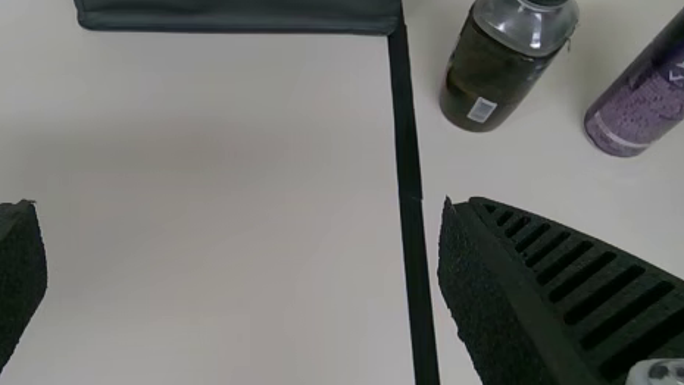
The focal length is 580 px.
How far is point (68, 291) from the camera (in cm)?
43.5
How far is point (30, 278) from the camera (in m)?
0.11
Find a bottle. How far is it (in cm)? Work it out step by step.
Position in the image: (525, 16)
Opposite edges: (473, 6), (549, 64)
Span in the image = √((549 - 473)² + (64 - 6)²) = 96 px
True span ≈ 6.7 cm
Depth = focal length × true span / span in the image = 580 × 6.7 / 96 = 40.5 cm
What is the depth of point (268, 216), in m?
0.46
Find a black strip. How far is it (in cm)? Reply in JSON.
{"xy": [405, 99], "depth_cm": 51.4}
